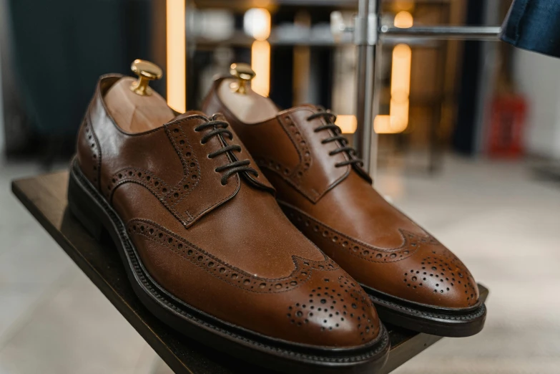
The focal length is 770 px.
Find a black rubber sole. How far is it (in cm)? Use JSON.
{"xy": [207, 323], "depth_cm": 50.5}
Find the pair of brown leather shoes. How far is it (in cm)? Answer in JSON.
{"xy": [248, 238], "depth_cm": 52.7}
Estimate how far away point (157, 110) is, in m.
0.674
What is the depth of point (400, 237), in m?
0.569
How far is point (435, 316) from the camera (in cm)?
53.1
